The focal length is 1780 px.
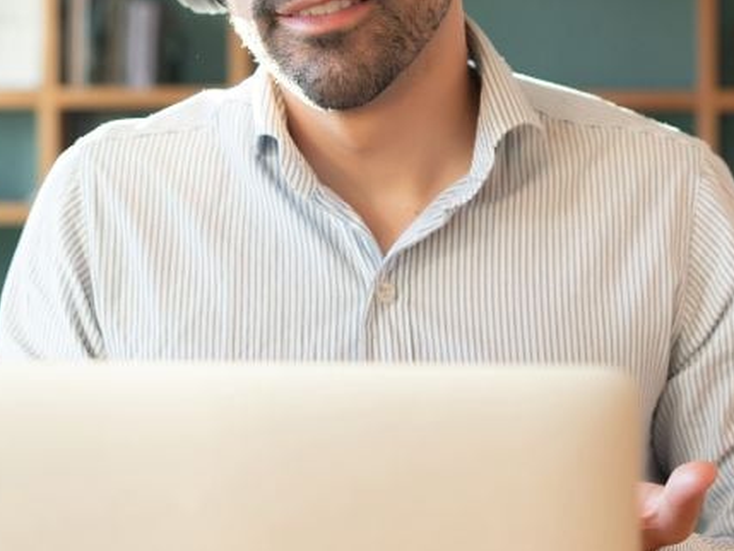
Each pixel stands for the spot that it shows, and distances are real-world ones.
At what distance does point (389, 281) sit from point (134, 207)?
0.23 m

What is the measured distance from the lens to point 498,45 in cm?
541

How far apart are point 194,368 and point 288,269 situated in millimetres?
802

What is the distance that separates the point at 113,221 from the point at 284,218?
0.14 meters

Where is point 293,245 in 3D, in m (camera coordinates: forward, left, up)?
(1.44, 0.06, 0.02)

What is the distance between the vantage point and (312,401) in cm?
63

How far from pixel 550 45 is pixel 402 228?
3984 millimetres

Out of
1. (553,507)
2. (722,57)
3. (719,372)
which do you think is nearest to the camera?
(553,507)

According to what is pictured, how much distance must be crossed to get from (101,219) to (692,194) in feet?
1.58

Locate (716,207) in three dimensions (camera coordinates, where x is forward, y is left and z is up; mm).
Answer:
(1429, -284, 55)

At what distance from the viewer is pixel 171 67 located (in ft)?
17.8

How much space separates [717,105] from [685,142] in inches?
144

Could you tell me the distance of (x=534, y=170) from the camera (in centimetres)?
146

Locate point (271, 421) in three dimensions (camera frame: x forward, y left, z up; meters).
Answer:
(0.63, 0.03, -0.05)

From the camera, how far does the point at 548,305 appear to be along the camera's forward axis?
4.66ft

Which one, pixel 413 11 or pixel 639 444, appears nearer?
pixel 639 444

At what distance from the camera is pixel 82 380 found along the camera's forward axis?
64cm

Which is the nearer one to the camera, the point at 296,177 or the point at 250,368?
the point at 250,368

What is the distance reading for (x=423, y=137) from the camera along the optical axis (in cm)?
147

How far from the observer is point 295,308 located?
1433 mm

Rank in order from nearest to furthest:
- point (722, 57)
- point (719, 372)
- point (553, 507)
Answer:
point (553, 507), point (719, 372), point (722, 57)

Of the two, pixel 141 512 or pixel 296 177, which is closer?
pixel 141 512

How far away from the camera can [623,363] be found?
4.66 feet
